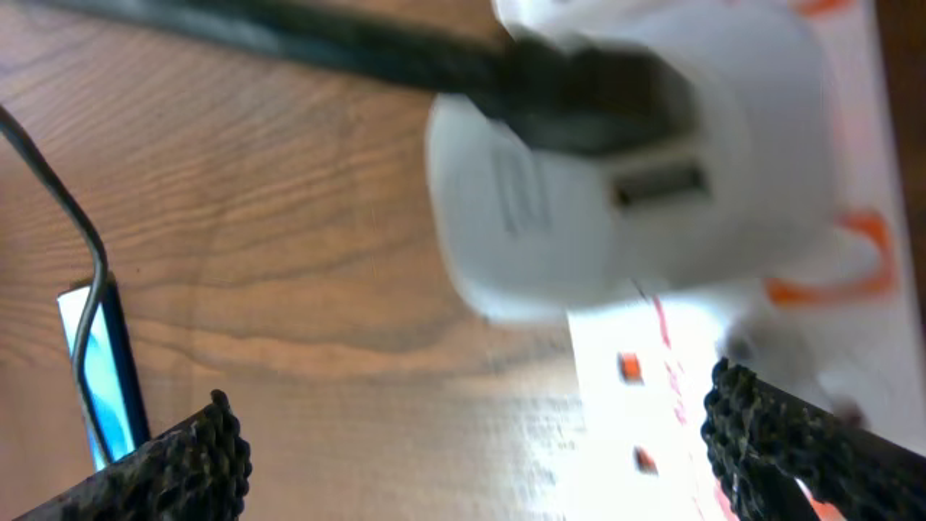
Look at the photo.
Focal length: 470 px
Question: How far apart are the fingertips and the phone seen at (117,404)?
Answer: About 0.297 metres from the phone seen at (117,404).

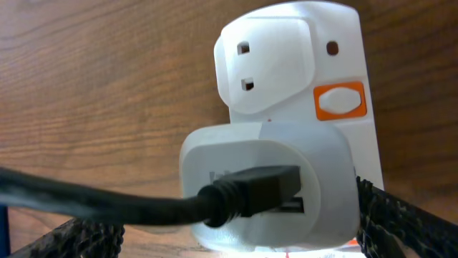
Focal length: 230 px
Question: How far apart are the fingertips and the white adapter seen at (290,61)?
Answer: About 0.072 metres from the white adapter seen at (290,61).

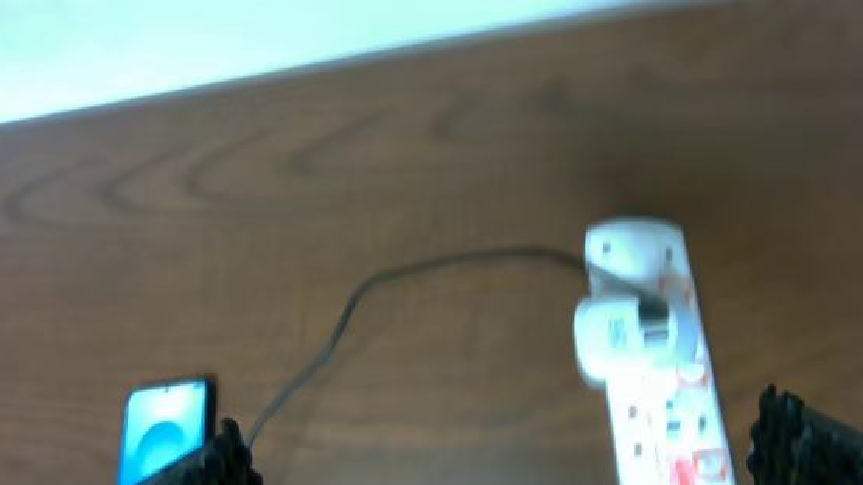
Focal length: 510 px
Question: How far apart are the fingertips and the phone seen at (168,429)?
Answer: About 0.387 metres from the phone seen at (168,429).

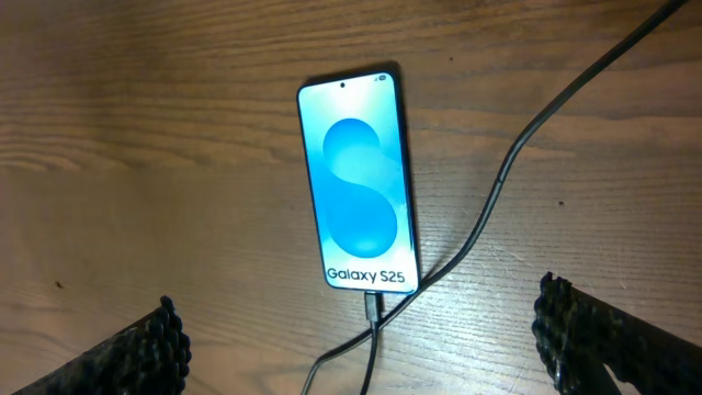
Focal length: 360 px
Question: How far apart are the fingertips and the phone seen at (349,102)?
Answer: About 0.177 metres from the phone seen at (349,102).

